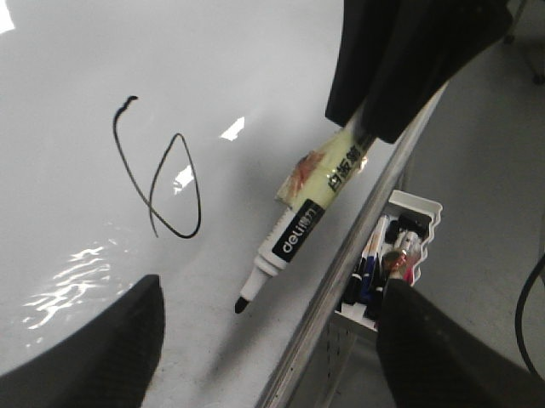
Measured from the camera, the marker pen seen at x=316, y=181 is 18.3 cm away.
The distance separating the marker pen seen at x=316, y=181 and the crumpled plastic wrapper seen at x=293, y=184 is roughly 1.2 cm.
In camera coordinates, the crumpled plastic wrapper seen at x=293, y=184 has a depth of 19.0 cm.
